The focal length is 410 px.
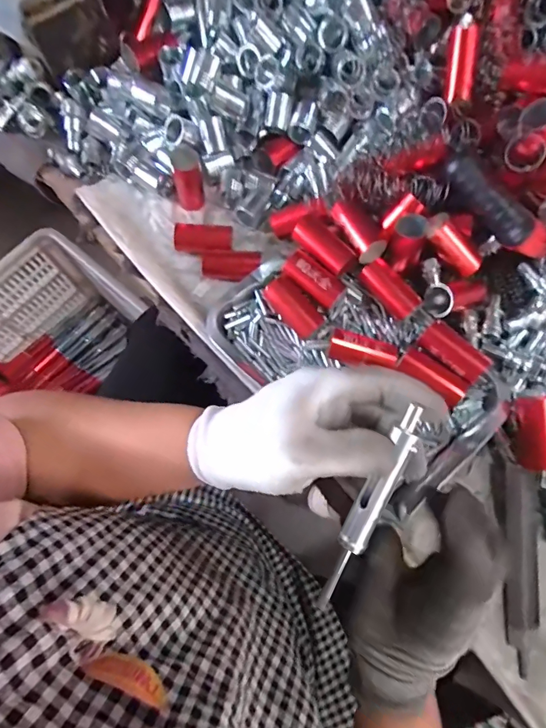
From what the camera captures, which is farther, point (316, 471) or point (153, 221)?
point (153, 221)

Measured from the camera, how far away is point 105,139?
1.572 ft

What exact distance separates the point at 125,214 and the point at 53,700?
429 millimetres

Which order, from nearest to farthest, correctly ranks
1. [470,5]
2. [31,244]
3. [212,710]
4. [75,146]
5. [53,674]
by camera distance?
1. [53,674]
2. [212,710]
3. [470,5]
4. [75,146]
5. [31,244]

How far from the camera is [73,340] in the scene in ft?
3.277

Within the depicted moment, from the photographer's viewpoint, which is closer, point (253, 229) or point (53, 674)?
point (53, 674)

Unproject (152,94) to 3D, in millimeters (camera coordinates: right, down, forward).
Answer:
(-132, -297, 454)

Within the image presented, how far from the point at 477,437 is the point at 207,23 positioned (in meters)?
0.519

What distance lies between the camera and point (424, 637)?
0.238 meters

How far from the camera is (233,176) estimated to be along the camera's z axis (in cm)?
45.8

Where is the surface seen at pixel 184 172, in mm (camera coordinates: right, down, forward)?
(-92, -199, 428)

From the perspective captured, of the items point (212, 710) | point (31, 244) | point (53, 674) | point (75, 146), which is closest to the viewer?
point (53, 674)

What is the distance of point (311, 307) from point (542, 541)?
29.4 cm

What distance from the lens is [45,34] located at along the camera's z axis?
439 mm

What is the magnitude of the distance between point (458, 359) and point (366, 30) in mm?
342

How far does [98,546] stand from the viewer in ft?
0.775

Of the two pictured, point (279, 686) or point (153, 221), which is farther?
point (153, 221)

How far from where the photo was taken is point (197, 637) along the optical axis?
244mm

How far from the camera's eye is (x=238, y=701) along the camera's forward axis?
0.219 m

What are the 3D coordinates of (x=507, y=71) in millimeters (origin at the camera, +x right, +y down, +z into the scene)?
(213, -266, 375)

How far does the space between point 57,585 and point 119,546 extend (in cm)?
5.2

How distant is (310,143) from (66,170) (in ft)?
0.912

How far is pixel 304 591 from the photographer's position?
0.482 meters
